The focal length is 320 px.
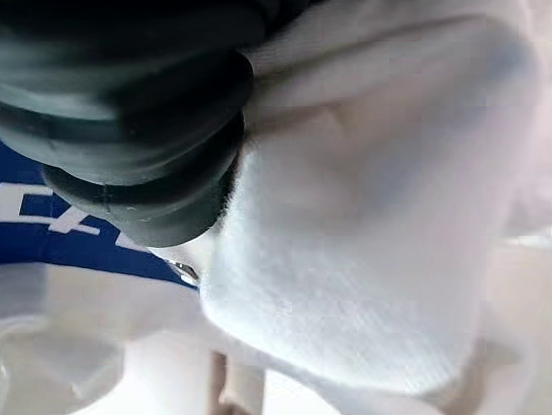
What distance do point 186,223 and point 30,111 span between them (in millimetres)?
38

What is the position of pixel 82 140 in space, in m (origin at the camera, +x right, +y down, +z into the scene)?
(-0.038, -0.013, 0.065)

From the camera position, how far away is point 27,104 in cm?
6.4

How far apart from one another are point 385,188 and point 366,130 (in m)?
0.021

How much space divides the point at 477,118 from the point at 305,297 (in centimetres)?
6.6

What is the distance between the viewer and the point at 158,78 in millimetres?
63

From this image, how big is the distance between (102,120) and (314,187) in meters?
0.043

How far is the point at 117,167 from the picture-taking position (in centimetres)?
6.6

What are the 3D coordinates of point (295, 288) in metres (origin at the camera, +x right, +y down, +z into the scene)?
(0.004, 0.016, 0.062)

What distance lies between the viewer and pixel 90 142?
0.065m

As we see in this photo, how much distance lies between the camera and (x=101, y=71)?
0.055 metres

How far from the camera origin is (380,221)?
0.062m

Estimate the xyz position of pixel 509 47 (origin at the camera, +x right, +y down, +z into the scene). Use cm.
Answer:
(5.6, -3.9, 8.0)

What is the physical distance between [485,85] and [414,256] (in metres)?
0.053

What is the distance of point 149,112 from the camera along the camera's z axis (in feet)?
0.216

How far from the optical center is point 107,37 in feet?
0.170

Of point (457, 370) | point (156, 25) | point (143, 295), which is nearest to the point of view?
point (156, 25)

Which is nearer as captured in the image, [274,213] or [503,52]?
[274,213]

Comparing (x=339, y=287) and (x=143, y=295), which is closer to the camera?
(x=339, y=287)

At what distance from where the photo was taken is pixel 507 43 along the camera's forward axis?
3.16 inches

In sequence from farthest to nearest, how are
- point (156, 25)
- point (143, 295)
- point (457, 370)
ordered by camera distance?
point (143, 295), point (457, 370), point (156, 25)
